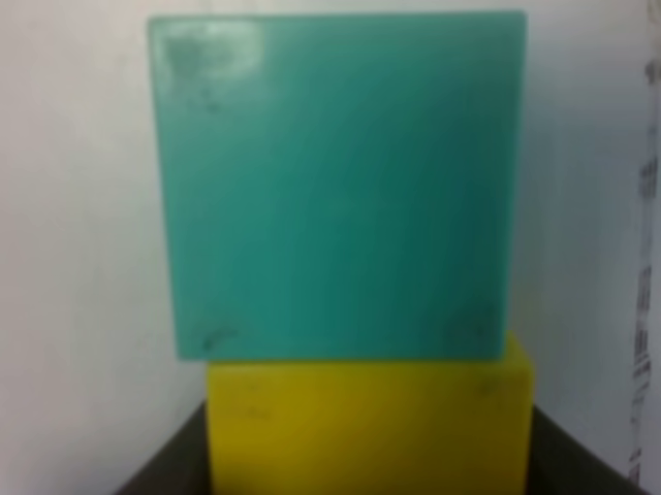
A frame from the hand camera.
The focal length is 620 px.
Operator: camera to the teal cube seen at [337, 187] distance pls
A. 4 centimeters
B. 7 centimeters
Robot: B
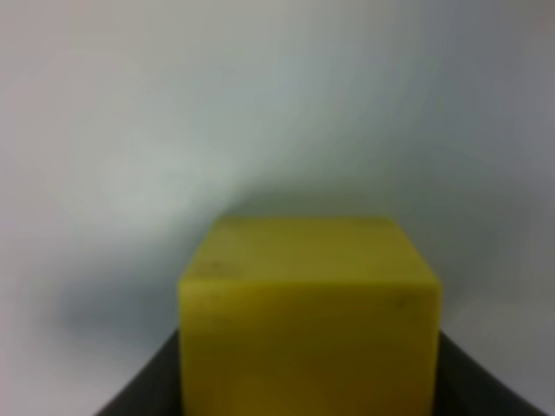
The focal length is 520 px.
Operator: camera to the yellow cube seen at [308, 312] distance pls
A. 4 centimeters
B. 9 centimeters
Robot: B
